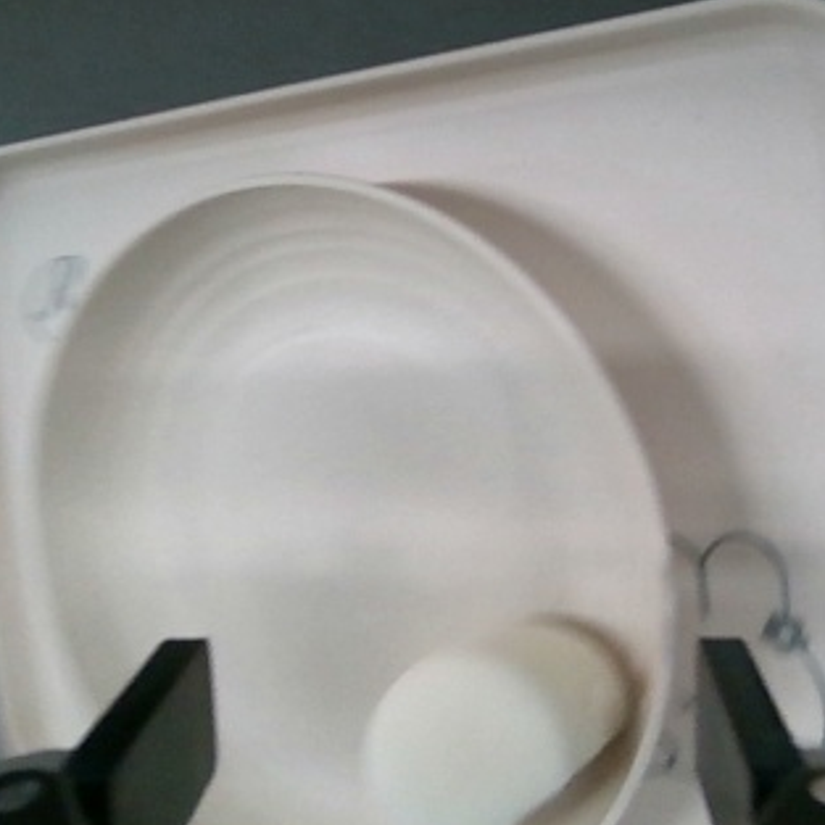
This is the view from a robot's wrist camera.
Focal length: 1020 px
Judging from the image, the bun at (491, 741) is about 6.5 cm long.
